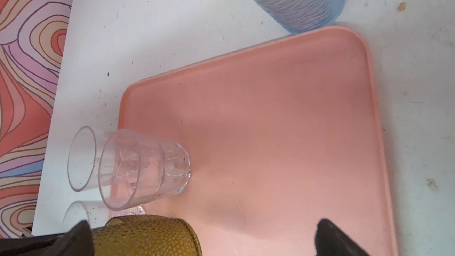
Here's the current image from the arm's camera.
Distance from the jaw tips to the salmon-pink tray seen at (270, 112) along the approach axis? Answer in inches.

~6.5 inches.

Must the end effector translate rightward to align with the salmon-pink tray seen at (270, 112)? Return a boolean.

True

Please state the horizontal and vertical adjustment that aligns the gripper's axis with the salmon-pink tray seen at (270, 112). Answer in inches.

Right by 2.9 inches, down by 1.6 inches.

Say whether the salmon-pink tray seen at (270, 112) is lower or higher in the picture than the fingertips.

Higher.

